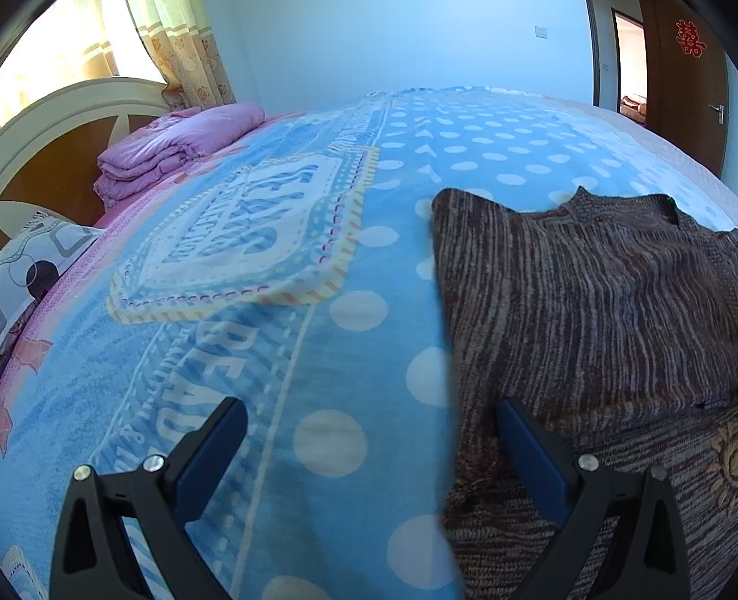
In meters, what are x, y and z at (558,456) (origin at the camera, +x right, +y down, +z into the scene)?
(0.054, 0.043, 0.062)

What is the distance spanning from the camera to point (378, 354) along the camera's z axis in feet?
0.439

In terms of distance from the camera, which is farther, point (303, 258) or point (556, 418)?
point (303, 258)

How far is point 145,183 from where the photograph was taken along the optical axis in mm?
631

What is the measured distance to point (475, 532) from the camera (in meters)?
0.070

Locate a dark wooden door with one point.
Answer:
(687, 72)

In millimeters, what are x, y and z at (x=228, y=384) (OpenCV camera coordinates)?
(-70, 42, 132)

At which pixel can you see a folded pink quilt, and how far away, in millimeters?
(168, 145), 592 millimeters

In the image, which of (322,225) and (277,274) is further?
(322,225)

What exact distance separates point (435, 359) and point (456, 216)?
0.328 ft

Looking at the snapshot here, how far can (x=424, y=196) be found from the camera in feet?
0.781

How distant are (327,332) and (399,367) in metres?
0.042

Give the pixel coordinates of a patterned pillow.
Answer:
(32, 271)

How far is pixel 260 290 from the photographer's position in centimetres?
18.0

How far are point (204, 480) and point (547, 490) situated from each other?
0.099m

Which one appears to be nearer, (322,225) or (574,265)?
(574,265)

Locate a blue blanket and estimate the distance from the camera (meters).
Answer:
(328, 256), 0.194 meters

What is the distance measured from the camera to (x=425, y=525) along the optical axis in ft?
0.255

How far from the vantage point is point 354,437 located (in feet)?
0.350

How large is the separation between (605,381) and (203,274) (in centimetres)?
26.9

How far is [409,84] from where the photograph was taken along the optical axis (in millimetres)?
1587
